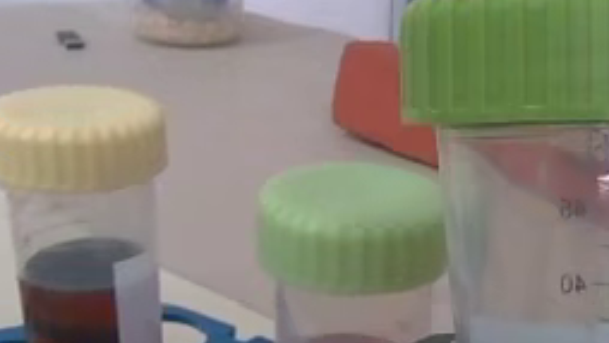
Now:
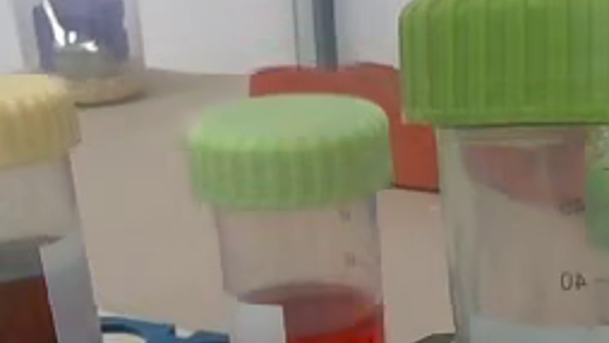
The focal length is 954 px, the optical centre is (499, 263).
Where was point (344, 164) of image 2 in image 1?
[406, 248]
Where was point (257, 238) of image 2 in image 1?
[315, 304]
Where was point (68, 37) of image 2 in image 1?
out of view
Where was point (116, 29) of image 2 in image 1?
out of view
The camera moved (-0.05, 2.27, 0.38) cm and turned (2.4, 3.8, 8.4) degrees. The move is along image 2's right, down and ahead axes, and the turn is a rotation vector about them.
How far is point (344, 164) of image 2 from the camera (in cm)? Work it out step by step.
Match in image 1: (406, 248)
Lens distortion: small
With the camera's turn undone = (406, 248) rotated by (-2.4, -3.8, -8.4) degrees = (343, 306)
Parallax in y = 306 − 164 = 142 px
Pixels from centre = 306 − 263 = 43 px
Depth = (focal length × move down − pixels from centre × move ahead) ÷ parallax = (954 × 2.27 − 43 × 0.38) ÷ 142 = (2165.58 − 16.34) ÷ 142 = 2149.24 ÷ 142 = 15.1 cm
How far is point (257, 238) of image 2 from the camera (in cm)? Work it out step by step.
Match in image 1: (315, 304)
Lens distortion: small
With the camera's turn undone = (315, 304) rotated by (-2.4, -3.8, -8.4) degrees = (259, 377)
Parallax in y = 377 − 238 = 139 px
Pixels from centre = 377 − 263 = 114 px
Depth = (focal length × move down − pixels from centre × move ahead) ÷ parallax = (954 × 2.27 − 114 × 0.38) ÷ 139 = (2165.58 − 43.32) ÷ 139 = 2122.26 ÷ 139 = 15.3 cm
